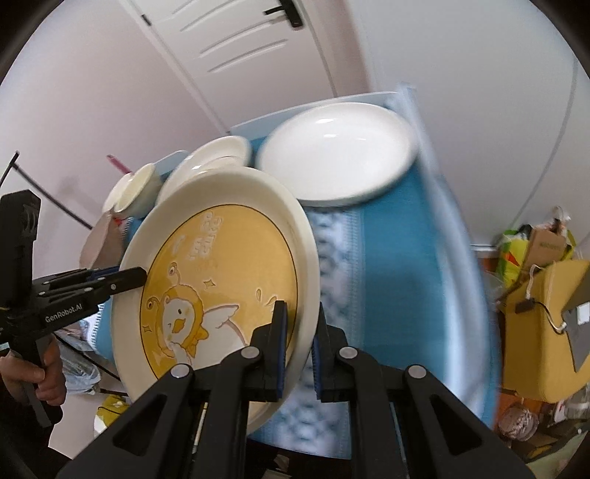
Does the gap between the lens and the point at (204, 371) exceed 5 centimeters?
Yes
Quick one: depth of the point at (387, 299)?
15.8 centimeters
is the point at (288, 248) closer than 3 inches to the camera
No
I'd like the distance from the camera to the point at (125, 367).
12.8 centimeters
